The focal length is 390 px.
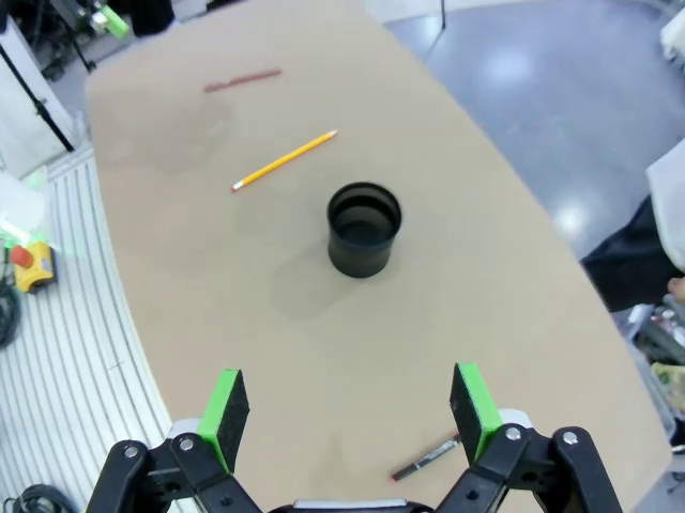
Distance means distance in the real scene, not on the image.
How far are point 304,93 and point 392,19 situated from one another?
6.506ft

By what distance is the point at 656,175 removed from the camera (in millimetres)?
695

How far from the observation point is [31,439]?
1.684 feet

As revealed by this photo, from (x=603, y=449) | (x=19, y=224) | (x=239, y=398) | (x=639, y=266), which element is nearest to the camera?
(x=239, y=398)

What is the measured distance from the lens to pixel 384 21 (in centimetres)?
208.4

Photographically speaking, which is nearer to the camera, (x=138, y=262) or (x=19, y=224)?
(x=138, y=262)

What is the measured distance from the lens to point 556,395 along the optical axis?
0.445 meters

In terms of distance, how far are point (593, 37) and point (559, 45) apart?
517mm

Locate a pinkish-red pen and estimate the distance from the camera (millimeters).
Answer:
(243, 80), 621 millimeters

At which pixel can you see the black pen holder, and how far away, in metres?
(364, 229), 0.506 metres

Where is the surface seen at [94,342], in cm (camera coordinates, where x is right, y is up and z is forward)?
(-44.1, -13.5, 59.0)

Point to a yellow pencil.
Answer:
(284, 160)

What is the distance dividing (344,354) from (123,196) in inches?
16.32

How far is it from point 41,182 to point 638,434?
124.9cm

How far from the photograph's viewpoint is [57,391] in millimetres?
554

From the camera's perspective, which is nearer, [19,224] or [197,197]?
[197,197]

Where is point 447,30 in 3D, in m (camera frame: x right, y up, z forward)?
(0.668, 1.488, 2.072)

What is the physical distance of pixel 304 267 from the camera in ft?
1.652

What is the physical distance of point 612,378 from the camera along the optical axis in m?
0.449

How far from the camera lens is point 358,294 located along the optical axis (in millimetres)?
492
